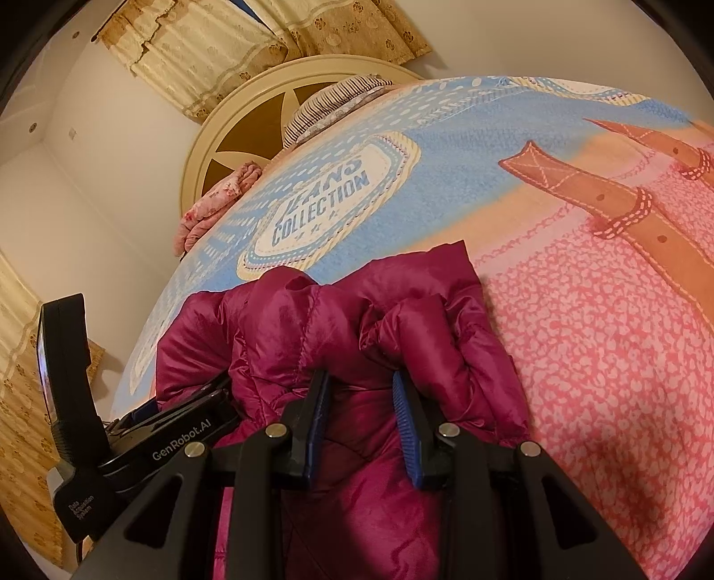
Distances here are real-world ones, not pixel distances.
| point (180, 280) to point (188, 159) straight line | 113.7 cm |
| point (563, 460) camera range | 6.5 cm |
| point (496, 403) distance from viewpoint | 8.7 cm |
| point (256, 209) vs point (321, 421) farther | point (256, 209) |
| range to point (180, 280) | 79.5 cm |
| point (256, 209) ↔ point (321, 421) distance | 67.7 cm |
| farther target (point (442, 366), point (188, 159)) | point (188, 159) |
